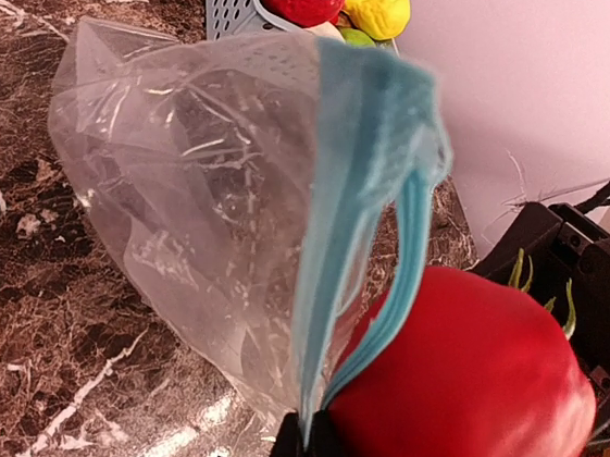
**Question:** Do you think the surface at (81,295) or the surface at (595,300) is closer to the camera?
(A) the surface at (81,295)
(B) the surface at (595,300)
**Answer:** B

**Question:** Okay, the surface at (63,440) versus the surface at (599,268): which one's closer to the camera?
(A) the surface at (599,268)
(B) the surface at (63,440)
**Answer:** A

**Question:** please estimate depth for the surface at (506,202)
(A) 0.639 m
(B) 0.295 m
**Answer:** A

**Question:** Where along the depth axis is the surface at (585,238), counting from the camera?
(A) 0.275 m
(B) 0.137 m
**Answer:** B

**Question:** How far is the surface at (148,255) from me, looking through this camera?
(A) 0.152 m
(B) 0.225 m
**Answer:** B

